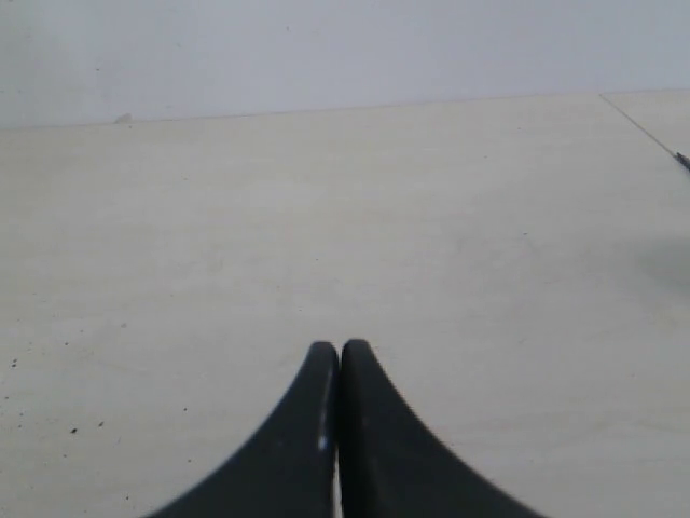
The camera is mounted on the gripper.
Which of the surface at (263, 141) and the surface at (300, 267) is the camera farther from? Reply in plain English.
For the surface at (263, 141) versus the surface at (300, 267), the deeper object is the surface at (263, 141).
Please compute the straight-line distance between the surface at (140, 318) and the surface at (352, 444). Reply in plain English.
The actual distance between the surface at (140, 318) and the surface at (352, 444) is close to 323 mm.
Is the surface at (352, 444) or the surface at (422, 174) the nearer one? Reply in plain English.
Out of the surface at (352, 444) and the surface at (422, 174), closest to the camera is the surface at (352, 444).
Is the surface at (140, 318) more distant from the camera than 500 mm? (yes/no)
No.
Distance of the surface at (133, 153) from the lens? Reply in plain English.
The distance from the camera to the surface at (133, 153) is 597 mm.
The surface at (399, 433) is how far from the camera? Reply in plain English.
From the lens, the surface at (399, 433) is about 80 mm away.
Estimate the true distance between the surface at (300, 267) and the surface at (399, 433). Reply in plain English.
The surface at (399, 433) lies at a distance from the surface at (300, 267) of about 335 mm.
